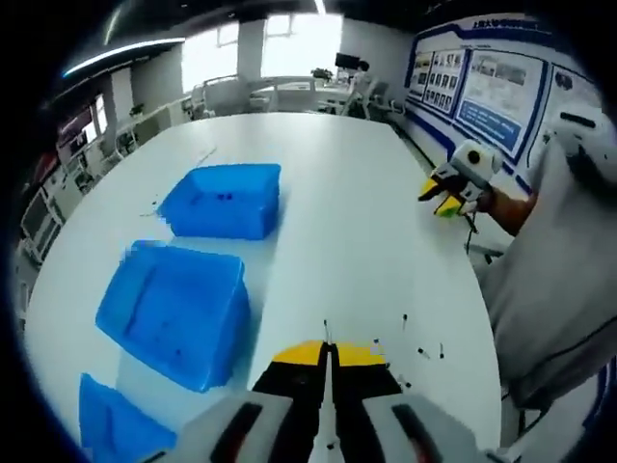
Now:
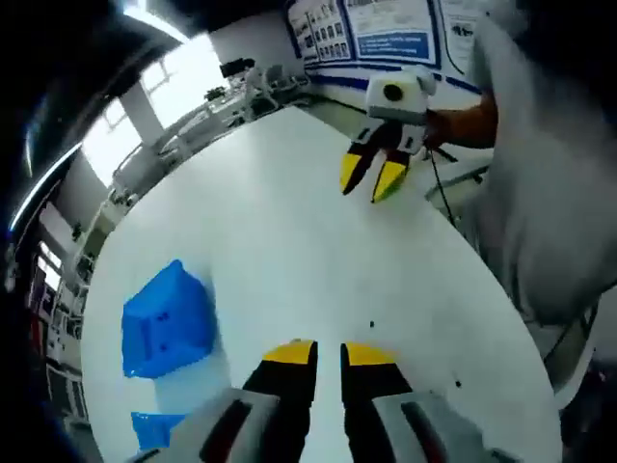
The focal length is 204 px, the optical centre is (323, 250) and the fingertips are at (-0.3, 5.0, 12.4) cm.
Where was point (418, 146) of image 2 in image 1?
[473, 198]
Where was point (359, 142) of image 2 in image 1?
[438, 175]
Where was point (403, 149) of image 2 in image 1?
[463, 196]
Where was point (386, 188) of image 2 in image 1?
[444, 207]
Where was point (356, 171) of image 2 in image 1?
[431, 191]
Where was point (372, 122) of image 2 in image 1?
[450, 169]
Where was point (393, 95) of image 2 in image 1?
[473, 159]
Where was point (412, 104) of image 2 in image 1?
[482, 171]
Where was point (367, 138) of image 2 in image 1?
[444, 176]
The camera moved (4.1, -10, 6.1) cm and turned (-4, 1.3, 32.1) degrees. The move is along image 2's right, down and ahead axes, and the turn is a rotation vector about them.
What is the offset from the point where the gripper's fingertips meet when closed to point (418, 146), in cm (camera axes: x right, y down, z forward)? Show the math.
Match in image 1: (473, 198)
Lens distortion: too large to triangulate
Depth by eye ~ 18.6 cm
Right of the camera ~ 10.6 cm
Down from the camera ~ -11.6 cm
Offset = (right, down, depth) - fingertips = (10.6, -11.6, 18.6) - (-0.3, 5.0, 12.4) = (10.9, -16.6, 6.2) cm
Would the fingertips close on that exact spot? no
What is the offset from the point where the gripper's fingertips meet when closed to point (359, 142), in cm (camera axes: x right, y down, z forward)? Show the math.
Match in image 1: (438, 175)
Lens distortion: too large to triangulate
Depth by eye ~ 21.3 cm
Right of the camera ~ 4.2 cm
Down from the camera ~ -12.8 cm
Offset = (right, down, depth) - fingertips = (4.2, -12.8, 21.3) - (-0.3, 5.0, 12.4) = (4.5, -17.8, 8.9) cm
Would the fingertips close on that exact spot? no
